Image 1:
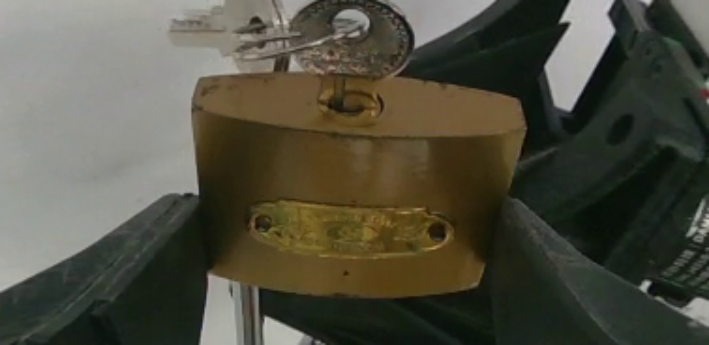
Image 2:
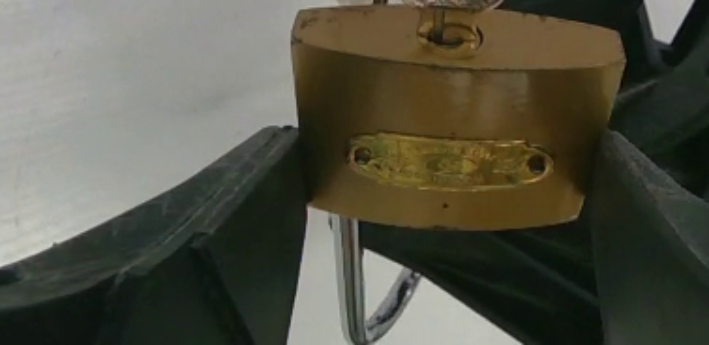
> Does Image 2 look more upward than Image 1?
no
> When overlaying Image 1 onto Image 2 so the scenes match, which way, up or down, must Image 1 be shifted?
up
